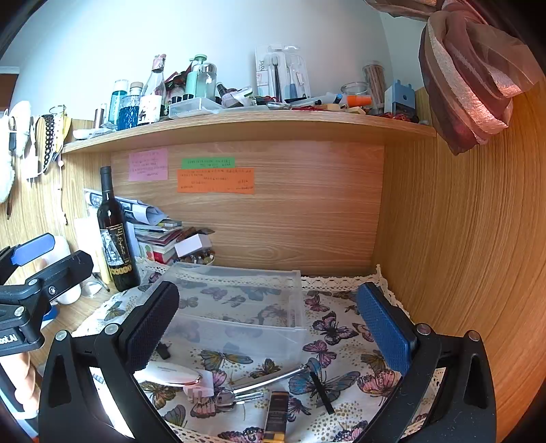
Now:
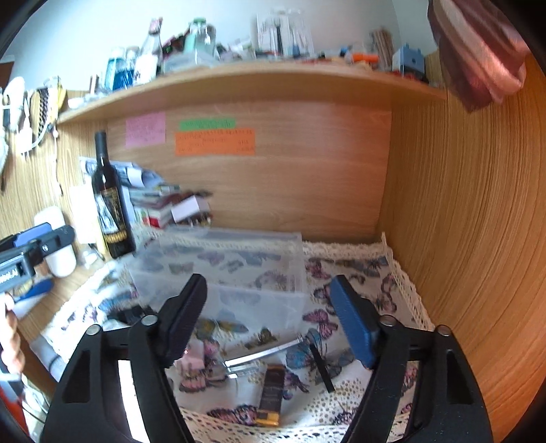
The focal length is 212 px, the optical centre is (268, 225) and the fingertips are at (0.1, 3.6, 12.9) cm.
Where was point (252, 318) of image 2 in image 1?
[256, 350]
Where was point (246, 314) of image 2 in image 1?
[250, 346]
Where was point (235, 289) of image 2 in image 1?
[238, 323]
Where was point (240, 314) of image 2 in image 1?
[244, 347]
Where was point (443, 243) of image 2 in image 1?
[433, 273]
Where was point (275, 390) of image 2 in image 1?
[279, 414]
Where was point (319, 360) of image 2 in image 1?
[319, 385]
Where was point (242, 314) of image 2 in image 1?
[246, 346]
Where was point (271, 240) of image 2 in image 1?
[271, 275]
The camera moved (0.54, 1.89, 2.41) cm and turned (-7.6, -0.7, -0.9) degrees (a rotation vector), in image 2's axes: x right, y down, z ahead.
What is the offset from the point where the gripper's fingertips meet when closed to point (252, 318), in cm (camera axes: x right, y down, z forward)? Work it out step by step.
Match in image 1: (256, 350)
Lens distortion: too large to triangulate
Depth ≈ 26.9 cm
Right of the camera ≈ -2.1 cm
Down from the camera ≈ 12.7 cm
From the fingertips = (right, down, depth) - fingertips = (-2.1, 12.7, 26.9) - (0.1, 3.6, 12.9) = (-2.2, 9.1, 14.0) cm
Would the fingertips close on that exact spot? no
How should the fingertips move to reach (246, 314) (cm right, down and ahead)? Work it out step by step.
Match in image 1: (250, 346)
Lens distortion: too large to triangulate
Depth ≈ 26.6 cm
Right of the camera ≈ -2.9 cm
Down from the camera ≈ 11.9 cm
From the fingertips = (right, down, depth) - fingertips = (-2.9, 11.9, 26.6) - (0.1, 3.6, 12.9) = (-3.0, 8.3, 13.7) cm
Would the fingertips close on that exact spot? no
